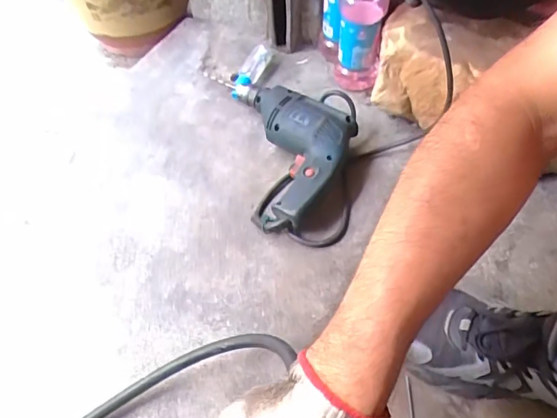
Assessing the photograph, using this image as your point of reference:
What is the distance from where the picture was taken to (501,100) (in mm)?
300

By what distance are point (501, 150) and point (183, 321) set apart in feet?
1.375

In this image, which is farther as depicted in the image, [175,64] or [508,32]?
[175,64]

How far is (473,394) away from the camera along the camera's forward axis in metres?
0.502

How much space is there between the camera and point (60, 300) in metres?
0.605

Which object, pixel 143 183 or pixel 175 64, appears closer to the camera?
pixel 143 183

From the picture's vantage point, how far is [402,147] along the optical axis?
0.716m

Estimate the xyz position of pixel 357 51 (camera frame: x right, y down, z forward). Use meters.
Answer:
(0.125, -0.247, 0.754)

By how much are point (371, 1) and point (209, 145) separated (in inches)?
12.76

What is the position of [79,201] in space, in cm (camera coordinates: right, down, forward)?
(-28.3, -1.1, 69.5)

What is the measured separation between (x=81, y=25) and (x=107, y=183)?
44.8 cm

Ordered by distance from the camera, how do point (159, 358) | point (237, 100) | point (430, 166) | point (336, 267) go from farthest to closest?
1. point (237, 100)
2. point (336, 267)
3. point (159, 358)
4. point (430, 166)

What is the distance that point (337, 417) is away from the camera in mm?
263

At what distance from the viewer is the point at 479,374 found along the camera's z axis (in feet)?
1.564

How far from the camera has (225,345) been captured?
1.631 ft

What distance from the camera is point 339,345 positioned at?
0.925 ft

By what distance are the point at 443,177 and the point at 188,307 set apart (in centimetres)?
39.0

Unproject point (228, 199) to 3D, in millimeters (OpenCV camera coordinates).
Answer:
(-72, -14, 689)

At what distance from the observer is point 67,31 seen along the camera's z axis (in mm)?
963

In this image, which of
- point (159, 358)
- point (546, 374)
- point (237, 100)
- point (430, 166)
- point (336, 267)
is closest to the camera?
point (430, 166)

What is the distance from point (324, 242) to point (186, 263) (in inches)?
7.09

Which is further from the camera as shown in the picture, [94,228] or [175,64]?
[175,64]

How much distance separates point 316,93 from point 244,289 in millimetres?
414
